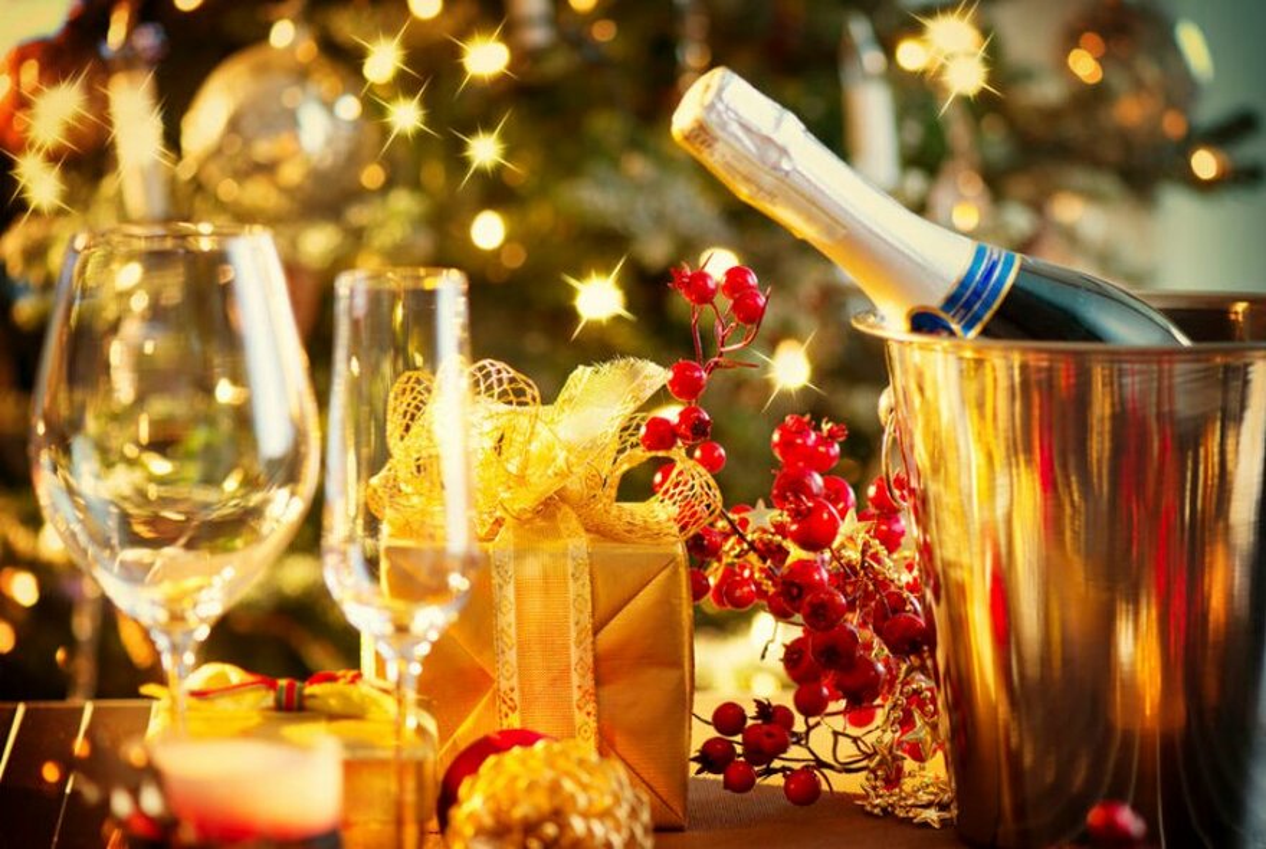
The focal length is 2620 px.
Q1. Assess if the spot at 448,420 is at a larger distance from the camera than the champagne bottle.
[a] No
[b] Yes
A1. [a]

Q2. what depth is the small gift box @ 568,580 at
[a] 77.8 inches
[b] 35.8 inches
[c] 52.8 inches
A2. [b]

Q3. Estimate the camera's range to the gold mesh ribbon.
[a] 36.7 inches
[b] 64.2 inches
A3. [a]

Q4. How much distance separates the camera from the spot at 896,574?
[a] 38.0 inches
[b] 23.3 inches
A4. [a]

Q5. How far apart, point to point, are the champagne bottle @ 896,236 and the gold mesh ribbon @ 544,514?
[a] 11.7 inches
[b] 21.6 inches
[c] 39.8 inches
[d] 6.4 inches
A5. [d]

